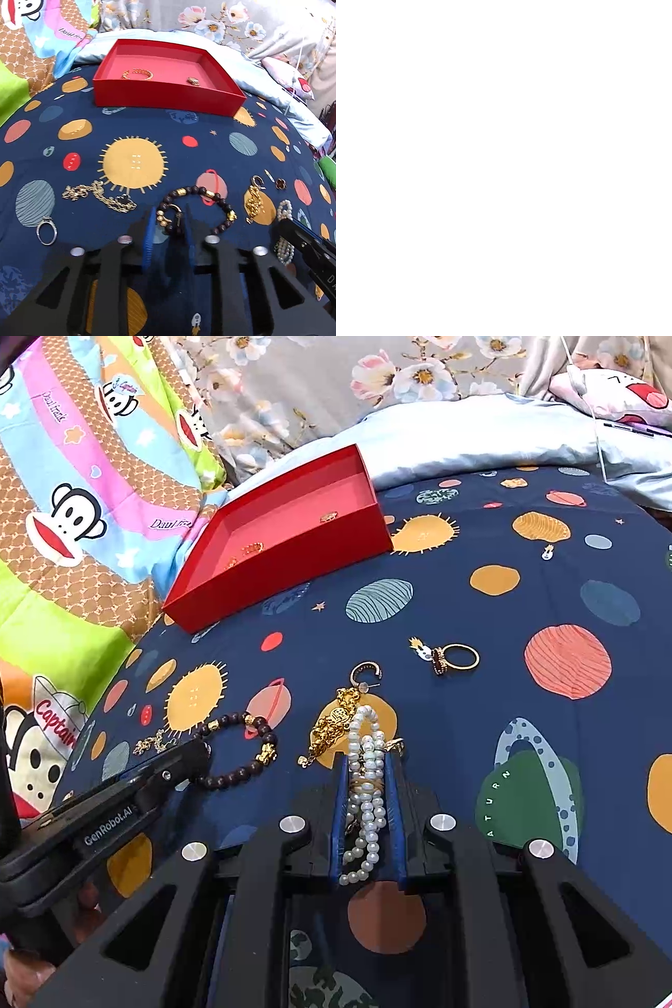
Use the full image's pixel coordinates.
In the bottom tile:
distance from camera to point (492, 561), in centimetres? 20.0 cm
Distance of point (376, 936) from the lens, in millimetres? 87 mm
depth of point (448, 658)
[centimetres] 16.0 cm
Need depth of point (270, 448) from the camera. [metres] 1.041 m
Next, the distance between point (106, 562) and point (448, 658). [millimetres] 653 mm
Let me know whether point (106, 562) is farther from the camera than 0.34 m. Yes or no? yes
